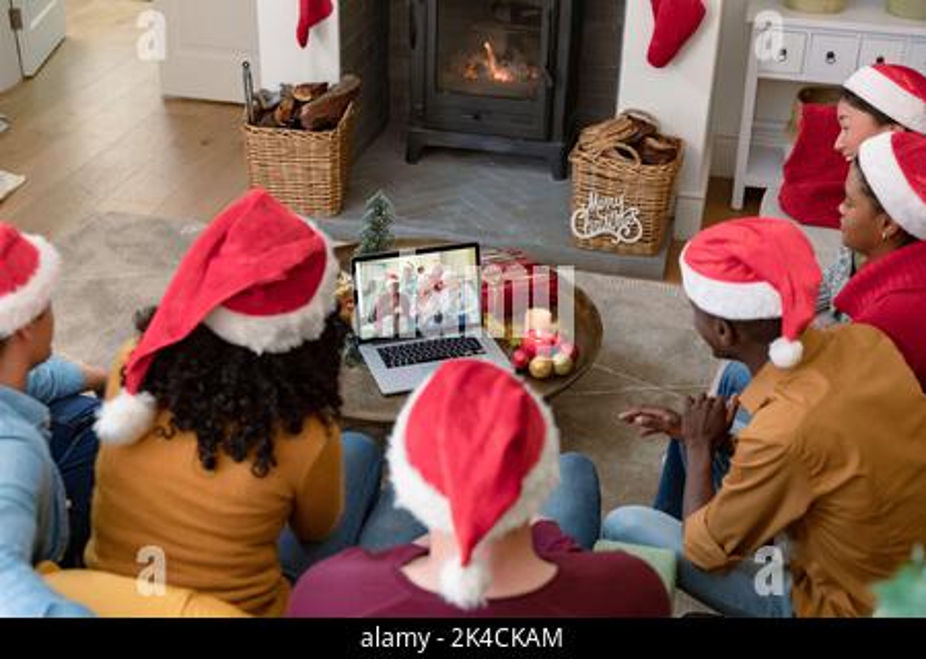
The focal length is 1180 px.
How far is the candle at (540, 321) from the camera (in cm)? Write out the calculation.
Edge pixels: (525, 320), (552, 320)
Actual span ~ 6.7 cm
Span in pixels = 552 - 525 = 27 px
Depth = focal length * actual span / span in pixels = 1180 * 6.7 / 27 = 292.8 cm
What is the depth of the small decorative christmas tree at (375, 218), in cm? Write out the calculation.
Edge pixels: (381, 190), (370, 254)
Actual span ~ 16.1 cm
Span in pixels = sqrt((381 - 370)**2 + (254 - 190)**2) = 65 px
Depth = focal length * actual span / span in pixels = 1180 * 16.1 / 65 = 292.3 cm
